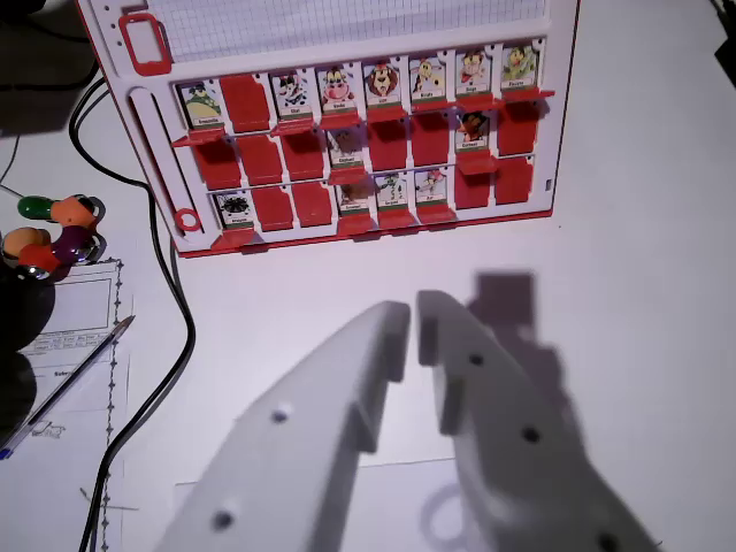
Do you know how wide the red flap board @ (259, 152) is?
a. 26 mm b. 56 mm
a
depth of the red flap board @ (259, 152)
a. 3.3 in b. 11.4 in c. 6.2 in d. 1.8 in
b
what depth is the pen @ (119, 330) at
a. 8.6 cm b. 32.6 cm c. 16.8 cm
b
